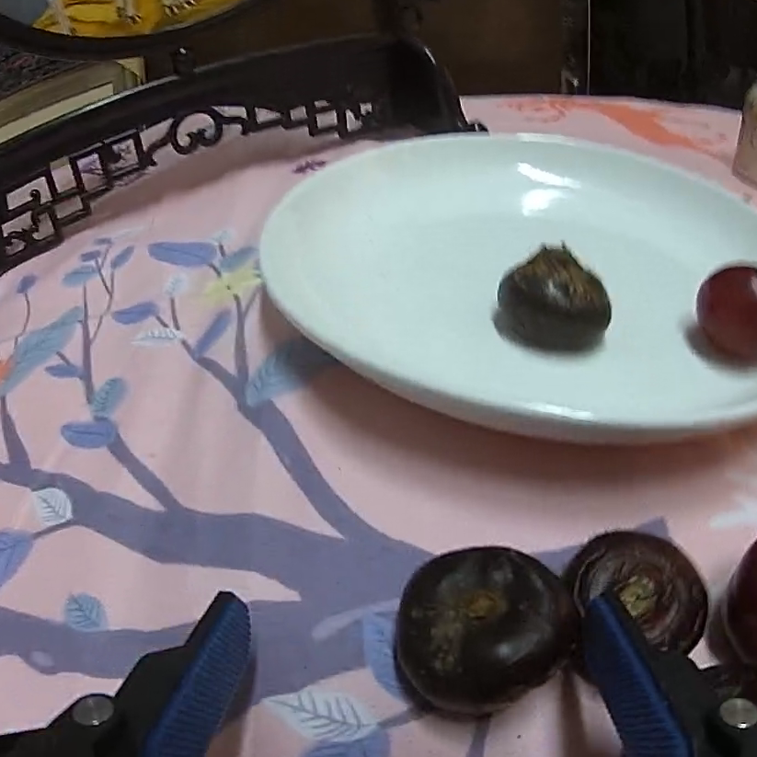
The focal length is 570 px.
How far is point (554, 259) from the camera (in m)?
0.194
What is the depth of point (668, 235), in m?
0.273
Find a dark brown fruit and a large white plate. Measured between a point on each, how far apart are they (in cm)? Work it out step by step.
Dark brown fruit: pixel (487, 620), depth ≈ 11.8 cm
Large white plate: pixel (391, 250), depth ≈ 26.0 cm
Gap across the image ≈ 13.5 cm
Depth gap = 26.0 - 11.8 = 14.2 cm
Distance = sqrt(gap across the image^2 + depth gap^2) = sqrt(13.5^2 + 14.2^2) = 19.6 cm
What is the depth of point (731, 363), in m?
0.199
